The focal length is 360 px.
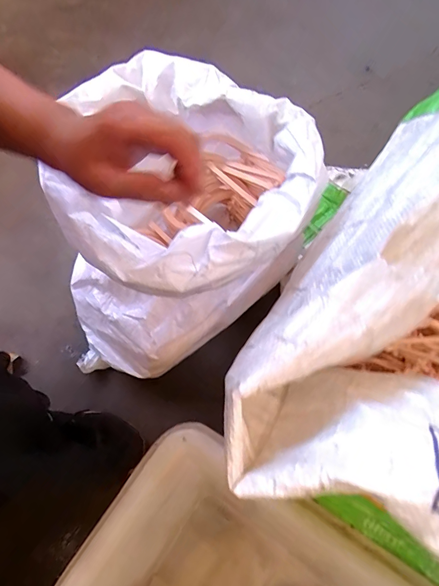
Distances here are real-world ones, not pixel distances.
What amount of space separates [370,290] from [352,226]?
143 millimetres

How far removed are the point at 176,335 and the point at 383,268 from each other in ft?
1.01

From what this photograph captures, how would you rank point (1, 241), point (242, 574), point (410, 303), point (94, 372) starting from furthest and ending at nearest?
point (1, 241) > point (94, 372) > point (242, 574) > point (410, 303)

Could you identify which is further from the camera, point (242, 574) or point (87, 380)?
point (87, 380)

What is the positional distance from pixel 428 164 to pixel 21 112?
374 millimetres

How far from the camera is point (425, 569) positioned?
1.081 ft

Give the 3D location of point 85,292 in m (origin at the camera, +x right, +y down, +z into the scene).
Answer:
(-0.219, -0.001, 0.592)

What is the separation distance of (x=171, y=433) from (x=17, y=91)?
13.61 inches

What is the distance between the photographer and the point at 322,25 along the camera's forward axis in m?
0.90

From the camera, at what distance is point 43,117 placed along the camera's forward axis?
0.986 feet

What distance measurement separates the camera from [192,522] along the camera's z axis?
515mm

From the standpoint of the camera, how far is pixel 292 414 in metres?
0.28

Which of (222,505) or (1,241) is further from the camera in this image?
(1,241)

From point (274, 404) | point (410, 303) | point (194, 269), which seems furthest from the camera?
point (194, 269)

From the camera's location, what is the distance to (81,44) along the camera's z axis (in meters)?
1.30

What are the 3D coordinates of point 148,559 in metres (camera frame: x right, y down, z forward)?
(-0.087, 0.327, 0.446)

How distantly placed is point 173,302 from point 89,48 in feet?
4.12

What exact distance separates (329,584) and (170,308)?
424 millimetres

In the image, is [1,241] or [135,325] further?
[1,241]

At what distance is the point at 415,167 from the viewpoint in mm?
369

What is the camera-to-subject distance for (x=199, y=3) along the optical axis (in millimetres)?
1274

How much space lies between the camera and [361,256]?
0.30 meters

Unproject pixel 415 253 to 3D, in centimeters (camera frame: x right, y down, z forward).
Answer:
(15.7, -3.2, 29.0)
